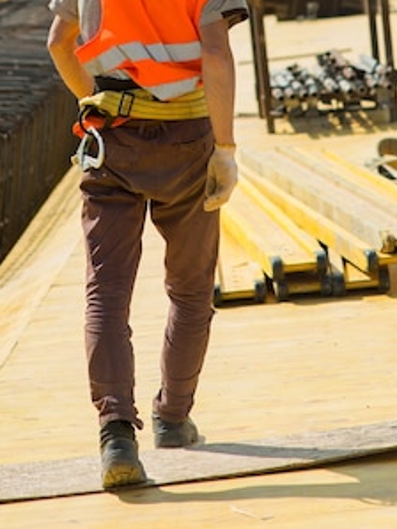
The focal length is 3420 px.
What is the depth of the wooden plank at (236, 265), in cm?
1465.3
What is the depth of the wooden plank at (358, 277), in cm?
1479.6
